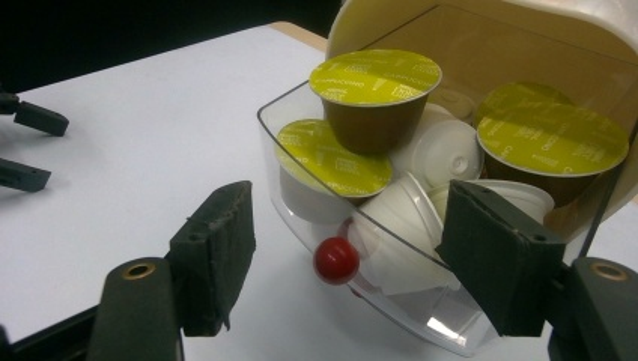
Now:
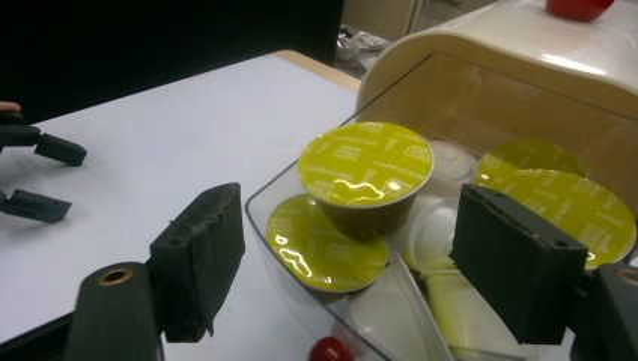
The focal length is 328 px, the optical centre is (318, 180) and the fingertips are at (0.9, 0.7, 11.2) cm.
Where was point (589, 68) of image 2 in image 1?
[577, 8]
